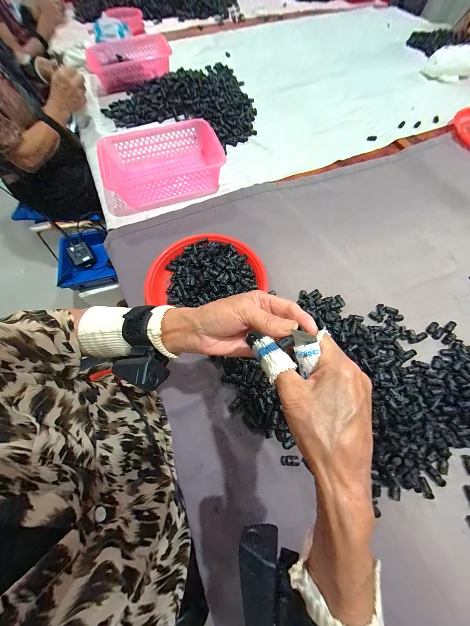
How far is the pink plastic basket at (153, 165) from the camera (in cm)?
57.6
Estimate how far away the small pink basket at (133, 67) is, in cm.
81.7
